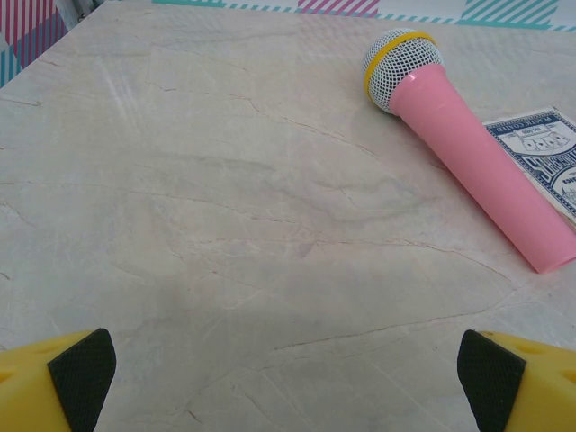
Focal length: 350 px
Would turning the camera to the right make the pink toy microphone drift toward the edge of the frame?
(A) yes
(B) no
(B)
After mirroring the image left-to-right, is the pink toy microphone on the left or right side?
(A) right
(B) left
(B)
